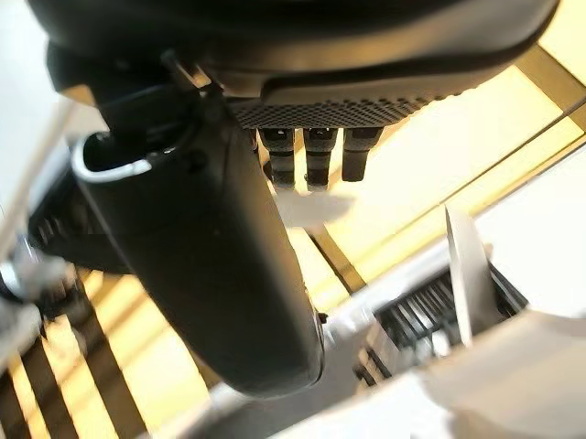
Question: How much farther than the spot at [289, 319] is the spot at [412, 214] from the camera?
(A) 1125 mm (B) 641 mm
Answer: (B)

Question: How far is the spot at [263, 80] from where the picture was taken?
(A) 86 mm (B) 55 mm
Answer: (B)

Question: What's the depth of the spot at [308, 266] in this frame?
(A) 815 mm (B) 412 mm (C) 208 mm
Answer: (A)

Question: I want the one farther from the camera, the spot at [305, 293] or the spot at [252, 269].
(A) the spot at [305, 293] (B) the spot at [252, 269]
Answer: (A)

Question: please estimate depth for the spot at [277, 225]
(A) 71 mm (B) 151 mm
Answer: (A)

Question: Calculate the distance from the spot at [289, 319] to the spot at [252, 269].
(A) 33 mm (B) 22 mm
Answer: (B)

